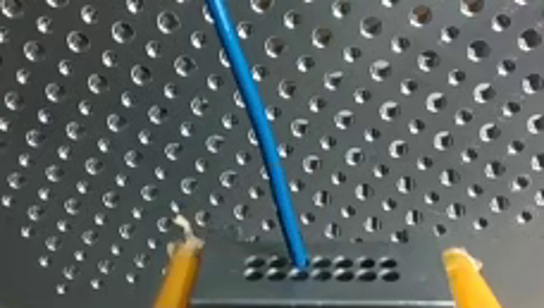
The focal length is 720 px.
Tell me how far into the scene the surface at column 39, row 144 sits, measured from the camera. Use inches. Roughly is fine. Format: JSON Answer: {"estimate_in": 13}
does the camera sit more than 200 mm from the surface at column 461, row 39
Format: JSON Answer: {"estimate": true}
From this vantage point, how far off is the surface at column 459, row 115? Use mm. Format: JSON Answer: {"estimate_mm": 308}
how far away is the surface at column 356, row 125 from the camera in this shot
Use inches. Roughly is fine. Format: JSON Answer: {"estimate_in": 12}
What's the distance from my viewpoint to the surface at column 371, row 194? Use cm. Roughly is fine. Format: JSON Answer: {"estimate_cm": 33}
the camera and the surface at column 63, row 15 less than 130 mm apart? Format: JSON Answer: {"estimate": false}
